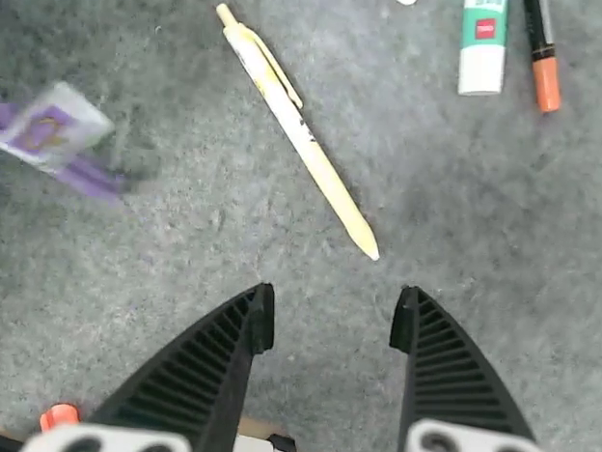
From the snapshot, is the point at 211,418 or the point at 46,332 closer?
the point at 211,418

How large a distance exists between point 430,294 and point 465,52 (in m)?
0.123

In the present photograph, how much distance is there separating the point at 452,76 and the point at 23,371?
0.269 m

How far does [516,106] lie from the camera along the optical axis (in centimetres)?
22.4

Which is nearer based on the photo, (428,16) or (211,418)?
(211,418)

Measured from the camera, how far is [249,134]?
220mm

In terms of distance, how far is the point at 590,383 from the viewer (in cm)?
24.6

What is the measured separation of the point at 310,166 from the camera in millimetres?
217

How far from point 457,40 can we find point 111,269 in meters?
0.211

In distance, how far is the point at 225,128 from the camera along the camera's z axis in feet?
0.717

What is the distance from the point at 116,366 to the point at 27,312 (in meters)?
0.052

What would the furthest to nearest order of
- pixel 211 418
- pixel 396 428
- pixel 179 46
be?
pixel 396 428, pixel 179 46, pixel 211 418

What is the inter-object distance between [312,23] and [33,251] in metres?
0.179

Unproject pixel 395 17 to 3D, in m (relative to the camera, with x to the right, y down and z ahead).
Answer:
(0.047, -0.104, 0.217)

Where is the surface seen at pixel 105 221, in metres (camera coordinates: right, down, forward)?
(-0.098, -0.002, 0.221)

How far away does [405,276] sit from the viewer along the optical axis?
23.3 centimetres

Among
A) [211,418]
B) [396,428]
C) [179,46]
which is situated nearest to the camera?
[211,418]

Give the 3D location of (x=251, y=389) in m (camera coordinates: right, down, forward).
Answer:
(-0.027, 0.089, 0.237)

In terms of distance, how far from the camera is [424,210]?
0.749ft

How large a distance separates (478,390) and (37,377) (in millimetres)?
229

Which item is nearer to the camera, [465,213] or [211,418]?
[211,418]

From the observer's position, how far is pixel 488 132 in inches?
8.87

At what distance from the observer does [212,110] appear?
8.56 inches
